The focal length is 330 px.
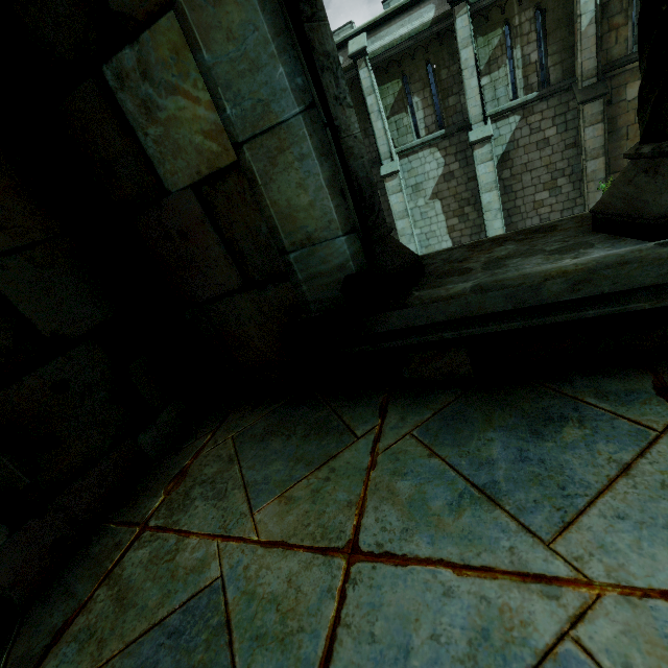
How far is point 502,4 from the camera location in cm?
1154

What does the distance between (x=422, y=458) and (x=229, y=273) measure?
1036mm

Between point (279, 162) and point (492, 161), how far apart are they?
15.3m

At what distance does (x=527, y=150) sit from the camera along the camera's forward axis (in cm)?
1330

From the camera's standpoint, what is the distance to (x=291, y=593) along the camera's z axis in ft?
2.86

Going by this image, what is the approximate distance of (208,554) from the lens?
1062mm

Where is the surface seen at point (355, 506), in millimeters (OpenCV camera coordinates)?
(65, 528, 1021)

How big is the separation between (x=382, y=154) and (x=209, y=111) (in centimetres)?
1553

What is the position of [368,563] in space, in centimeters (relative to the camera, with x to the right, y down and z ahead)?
(9, 59, 87)

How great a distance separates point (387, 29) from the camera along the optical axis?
12703 mm

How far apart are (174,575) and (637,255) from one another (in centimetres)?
164

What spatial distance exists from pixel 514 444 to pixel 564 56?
16.6m

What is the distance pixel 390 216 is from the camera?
16047 millimetres

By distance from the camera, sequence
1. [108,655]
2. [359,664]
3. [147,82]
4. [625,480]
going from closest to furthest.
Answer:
[359,664] → [625,480] → [108,655] → [147,82]

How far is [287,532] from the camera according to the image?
103cm

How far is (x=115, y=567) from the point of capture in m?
1.15

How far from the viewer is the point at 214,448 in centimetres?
154

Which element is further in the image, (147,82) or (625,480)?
(147,82)

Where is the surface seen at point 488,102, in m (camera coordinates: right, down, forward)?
(6.05, -9.02, 13.03)

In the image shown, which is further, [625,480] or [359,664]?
[625,480]

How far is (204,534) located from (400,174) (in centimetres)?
1620

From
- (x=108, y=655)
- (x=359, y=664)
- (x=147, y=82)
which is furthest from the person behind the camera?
(x=147, y=82)
